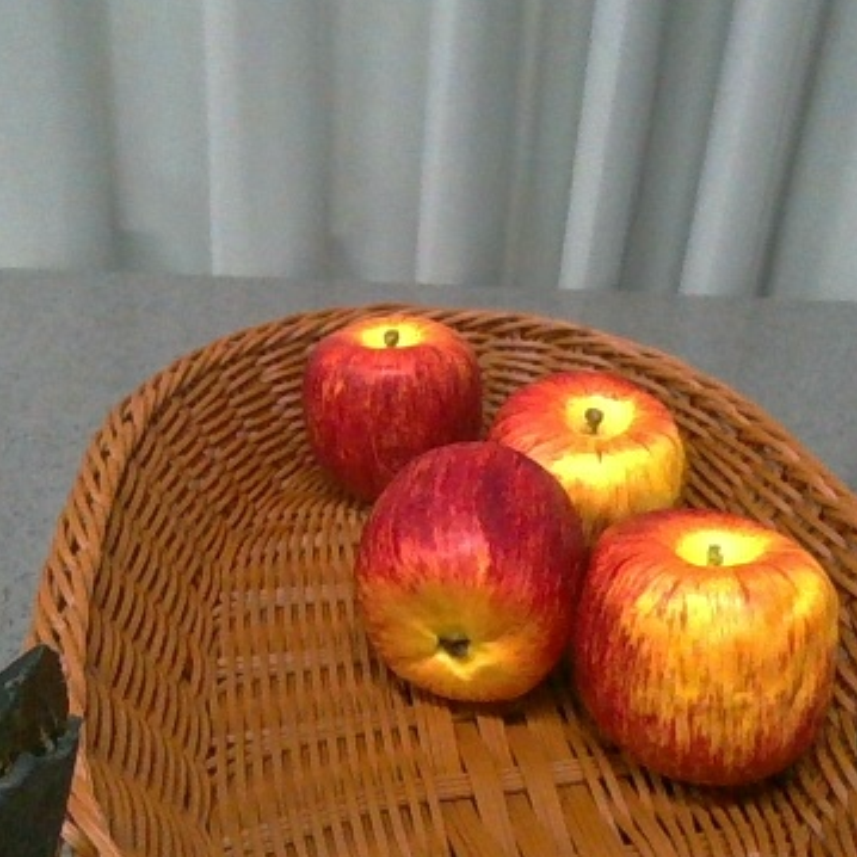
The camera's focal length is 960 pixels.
Q1. Which horizontal and vertical shift centers the end effector on the apple basket located at <301, 834>?
1: left 24 mm, up 137 mm
2: left 24 mm, down 137 mm
3: right 24 mm, down 137 mm
4: right 24 mm, up 137 mm
A1. 2

Q2. Question for the scene: gripper goes 200 mm ahead in its facing direction — is the apple basket located at <301, 834> still beyond it?
1: Yes
2: No
A2. 2

